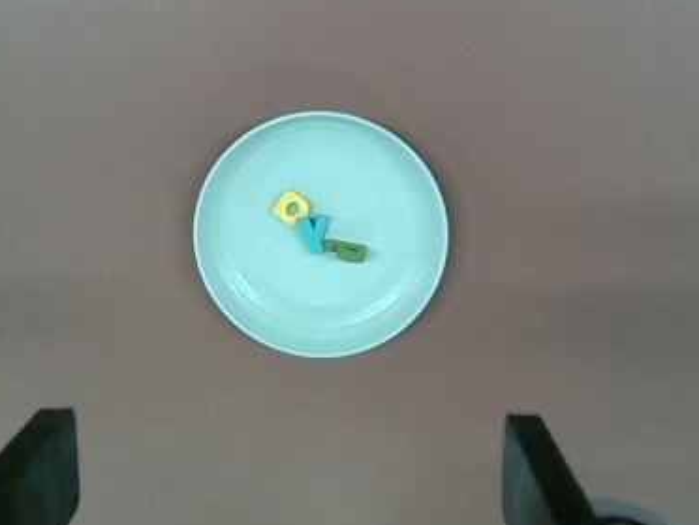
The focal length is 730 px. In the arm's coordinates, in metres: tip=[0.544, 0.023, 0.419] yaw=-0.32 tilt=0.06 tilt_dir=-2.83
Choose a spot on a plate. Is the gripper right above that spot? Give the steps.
Plate: at (309, 303)
Going straight down, the gripper lands at: (351, 160)
Offset right in the image ≈ -0.036 m
Offset up in the image ≈ -0.119 m
Image right, in the arm's axes = (cos(yaw), sin(yaw)) = (cos(-0.32), sin(-0.32)) = (0.949, -0.315)
Image up, in the arm's axes = (-sin(yaw), cos(yaw)) = (0.315, 0.949)
Move = offset right × image right + offset up × image up = -0.036 × (0.949, -0.315) + (-0.119) × (0.315, 0.949) = (-0.072, -0.102) m
Target = tip + move = (0.544, 0.023) + (-0.072, -0.102) = (0.472, -0.079) m
Distance to move = √((-0.072)² + (-0.102)²) = 0.125 m
Lined up (within 0.02 m)? 0.125 ≥ 0.02, so no
